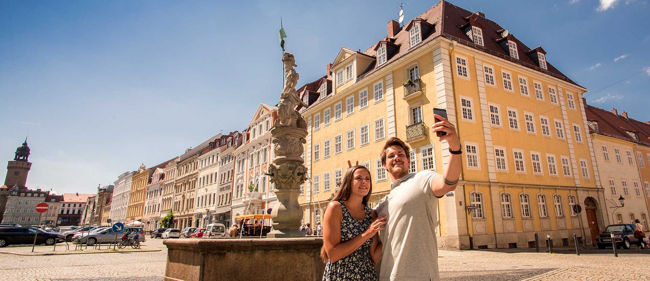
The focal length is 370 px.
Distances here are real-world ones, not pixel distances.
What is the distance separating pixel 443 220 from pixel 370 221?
18871mm

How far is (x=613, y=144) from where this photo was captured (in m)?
31.9

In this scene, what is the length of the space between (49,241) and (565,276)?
30.4m

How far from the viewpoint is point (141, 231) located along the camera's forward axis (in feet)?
106

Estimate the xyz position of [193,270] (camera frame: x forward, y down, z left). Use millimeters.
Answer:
(5402, 1914, 1943)

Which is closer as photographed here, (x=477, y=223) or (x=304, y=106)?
(x=304, y=106)

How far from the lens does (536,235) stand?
656 inches

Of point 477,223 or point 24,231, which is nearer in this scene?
point 477,223

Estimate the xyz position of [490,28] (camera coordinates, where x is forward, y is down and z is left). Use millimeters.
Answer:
(28641, -8716, -12949)

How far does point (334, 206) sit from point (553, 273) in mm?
9420

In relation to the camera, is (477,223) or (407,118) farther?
(407,118)

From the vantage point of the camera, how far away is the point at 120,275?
9.32 m

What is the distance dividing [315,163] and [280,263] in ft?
90.6

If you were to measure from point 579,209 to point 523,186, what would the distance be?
332 centimetres

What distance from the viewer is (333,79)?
3259 cm

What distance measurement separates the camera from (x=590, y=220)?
25469 mm

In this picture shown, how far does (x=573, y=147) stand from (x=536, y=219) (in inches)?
320

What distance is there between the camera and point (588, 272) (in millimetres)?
9477

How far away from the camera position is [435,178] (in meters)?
2.54

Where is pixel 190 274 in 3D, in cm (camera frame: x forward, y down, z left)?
(545, 198, 199)

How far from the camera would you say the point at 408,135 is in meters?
23.2

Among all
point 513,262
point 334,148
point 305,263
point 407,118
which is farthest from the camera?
point 334,148

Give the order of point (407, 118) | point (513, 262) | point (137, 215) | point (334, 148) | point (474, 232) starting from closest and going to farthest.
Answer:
1. point (513, 262)
2. point (474, 232)
3. point (407, 118)
4. point (334, 148)
5. point (137, 215)
